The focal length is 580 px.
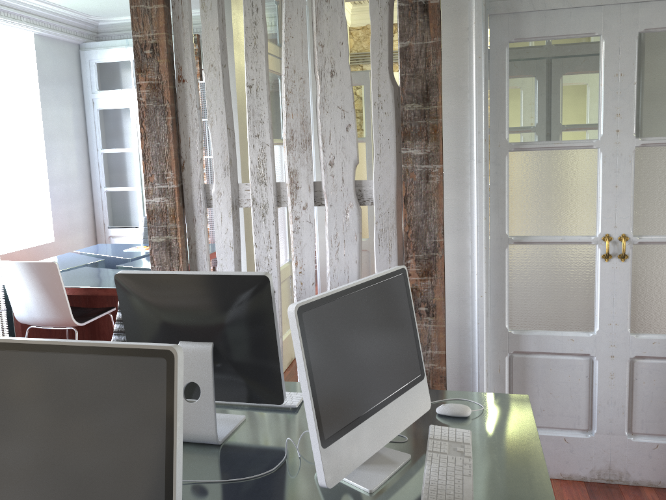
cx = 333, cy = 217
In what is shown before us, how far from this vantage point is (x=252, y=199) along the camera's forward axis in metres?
2.79

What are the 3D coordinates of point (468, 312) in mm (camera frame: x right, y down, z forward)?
(610, 424, 2591)

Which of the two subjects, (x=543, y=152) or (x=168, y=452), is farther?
(x=543, y=152)

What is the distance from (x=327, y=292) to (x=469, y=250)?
1.35 meters

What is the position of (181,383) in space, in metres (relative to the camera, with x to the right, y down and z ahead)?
(-0.27, 0.30, 1.04)

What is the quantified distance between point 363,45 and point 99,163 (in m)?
3.23

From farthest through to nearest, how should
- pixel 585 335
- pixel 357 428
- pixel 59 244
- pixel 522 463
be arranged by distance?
pixel 59 244 > pixel 585 335 > pixel 522 463 > pixel 357 428

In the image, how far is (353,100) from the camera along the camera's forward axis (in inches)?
103

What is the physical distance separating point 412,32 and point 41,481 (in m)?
2.11

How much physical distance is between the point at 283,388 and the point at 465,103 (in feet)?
4.75

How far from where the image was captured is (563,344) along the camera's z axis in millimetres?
2561

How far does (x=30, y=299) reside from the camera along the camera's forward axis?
12.1 feet

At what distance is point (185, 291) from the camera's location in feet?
5.40

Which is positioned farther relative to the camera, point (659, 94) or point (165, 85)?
point (165, 85)

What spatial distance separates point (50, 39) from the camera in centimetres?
596

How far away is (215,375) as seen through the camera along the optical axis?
1.70 m

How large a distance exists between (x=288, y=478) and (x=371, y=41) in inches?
72.6

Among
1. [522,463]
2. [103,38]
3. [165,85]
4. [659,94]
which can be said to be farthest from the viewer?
[103,38]

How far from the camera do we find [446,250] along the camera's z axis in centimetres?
258

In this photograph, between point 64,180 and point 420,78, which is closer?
point 420,78

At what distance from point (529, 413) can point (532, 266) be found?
944mm

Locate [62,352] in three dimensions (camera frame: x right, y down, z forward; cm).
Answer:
(-50, 25, 108)

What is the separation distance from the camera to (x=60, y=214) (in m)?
6.07
